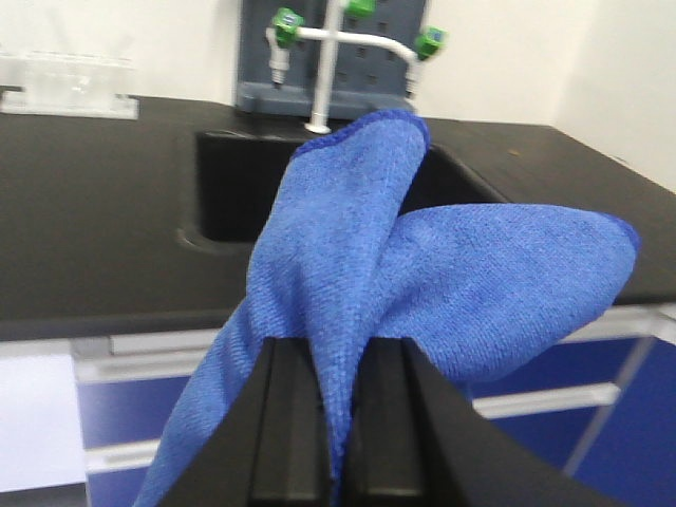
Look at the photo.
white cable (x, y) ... no white cable in view
distance camera to pixel <667, 208> ... 96 cm
pixel of the sink basin ... <227, 190>
depth to pixel <574, 22> ... 127 cm
blue cloth pixel ... <465, 274>
